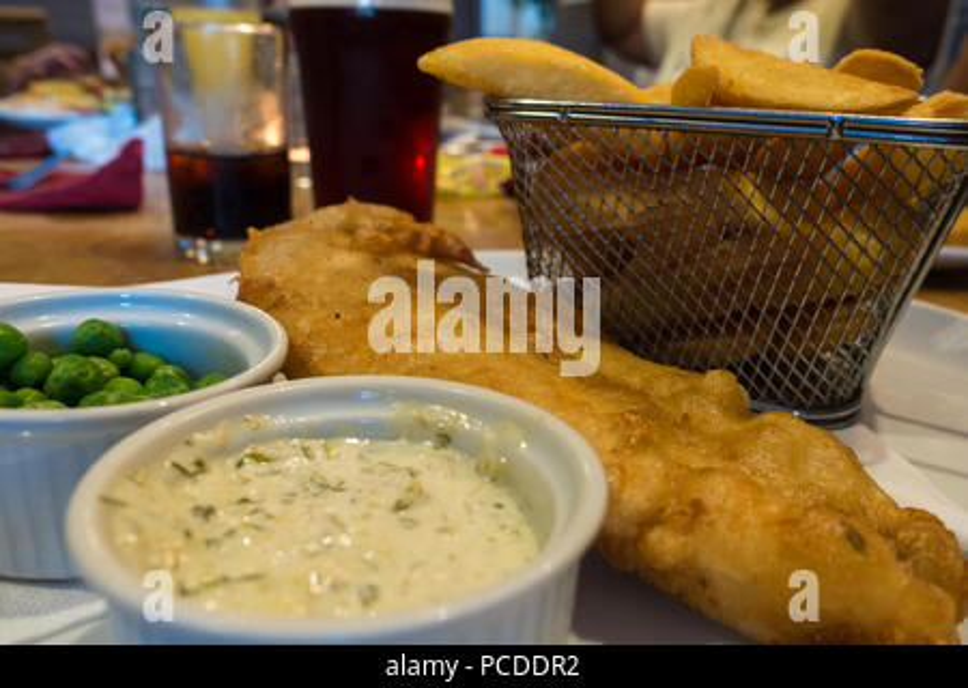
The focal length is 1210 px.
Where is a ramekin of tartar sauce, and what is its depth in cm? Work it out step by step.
Location: (343, 519)
Edges: (67, 527), (605, 502)
Apparent size = √((605 − 67)² + (527 − 502)²) = 539 px
Real size ≈ 7.7 cm
Distance from the camera = focal length × real size ÷ apparent size = 1210 × 7.7 ÷ 539 = 17.3 cm
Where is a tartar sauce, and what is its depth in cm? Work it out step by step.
Location: (321, 523)
Edges: (110, 523), (536, 536)
Apparent size = √((536 − 110)² + (536 − 523)²) = 426 px
Real size ≈ 6.0 cm
Distance from the camera = focal length × real size ÷ apparent size = 1210 × 6.0 ÷ 426 = 17.0 cm
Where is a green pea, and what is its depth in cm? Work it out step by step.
Location: (72, 379)
Edges: (44, 392), (100, 368)
Apparent size = √((100 − 44)² + (392 − 368)²) = 61 px
Real size ≈ 1.1 cm
Distance from the camera = focal length × real size ÷ apparent size = 1210 × 1.1 ÷ 61 = 21.8 cm
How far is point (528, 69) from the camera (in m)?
0.249
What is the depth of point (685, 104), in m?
0.238
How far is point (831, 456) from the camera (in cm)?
19.6
